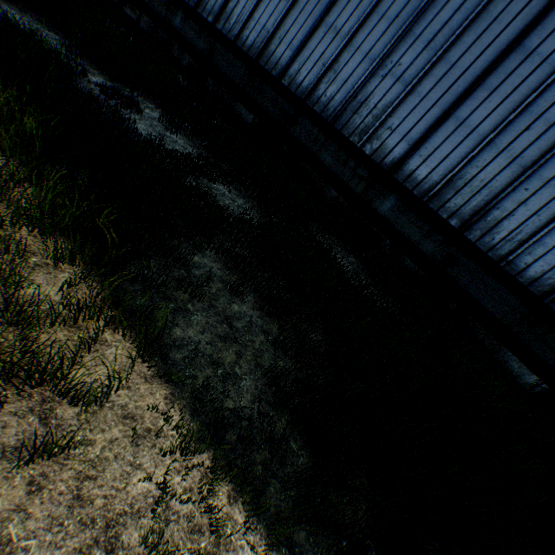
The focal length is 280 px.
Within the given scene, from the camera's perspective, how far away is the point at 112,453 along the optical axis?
2.13m

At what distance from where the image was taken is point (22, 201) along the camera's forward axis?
3230 millimetres

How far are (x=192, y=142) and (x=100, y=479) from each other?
7.50 metres

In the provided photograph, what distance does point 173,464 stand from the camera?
7.55 ft

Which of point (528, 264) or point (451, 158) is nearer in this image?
point (528, 264)

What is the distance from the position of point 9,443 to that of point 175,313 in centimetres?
173

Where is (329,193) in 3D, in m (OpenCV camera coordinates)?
(1.92, -3.06, 10.13)

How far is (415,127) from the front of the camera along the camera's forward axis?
352 inches

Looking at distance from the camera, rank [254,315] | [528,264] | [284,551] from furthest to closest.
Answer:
[528,264] → [254,315] → [284,551]

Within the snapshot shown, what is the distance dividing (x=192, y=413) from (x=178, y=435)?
236 millimetres

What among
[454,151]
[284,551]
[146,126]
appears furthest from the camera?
[454,151]

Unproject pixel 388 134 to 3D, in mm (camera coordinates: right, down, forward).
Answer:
(3695, -4767, 9273)

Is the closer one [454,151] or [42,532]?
[42,532]

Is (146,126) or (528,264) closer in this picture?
(146,126)

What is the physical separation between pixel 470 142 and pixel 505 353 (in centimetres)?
637

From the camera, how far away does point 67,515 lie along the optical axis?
1797 mm

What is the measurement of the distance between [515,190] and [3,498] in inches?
443

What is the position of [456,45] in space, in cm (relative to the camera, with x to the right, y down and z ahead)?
(542, -703, 841)

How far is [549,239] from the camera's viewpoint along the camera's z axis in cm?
771

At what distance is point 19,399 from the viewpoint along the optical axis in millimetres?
2051

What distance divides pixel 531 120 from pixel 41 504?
12.0m

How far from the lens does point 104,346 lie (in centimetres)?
264

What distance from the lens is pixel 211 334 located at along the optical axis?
3.43 metres
